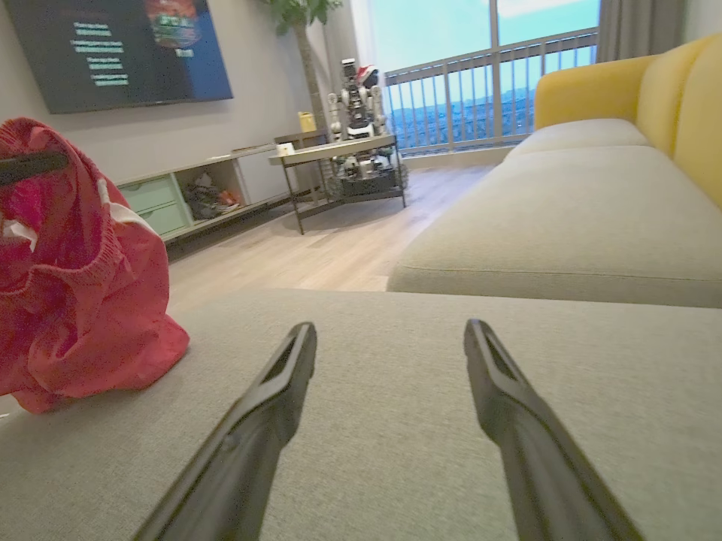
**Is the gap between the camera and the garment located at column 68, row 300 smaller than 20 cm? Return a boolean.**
false

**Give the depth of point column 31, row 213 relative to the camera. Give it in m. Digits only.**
0.317

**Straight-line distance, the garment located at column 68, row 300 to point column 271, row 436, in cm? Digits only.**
33.1

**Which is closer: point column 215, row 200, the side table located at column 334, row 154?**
side table located at column 334, row 154

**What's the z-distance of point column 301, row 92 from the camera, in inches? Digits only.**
144.9

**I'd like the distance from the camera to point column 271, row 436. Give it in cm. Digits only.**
7.6

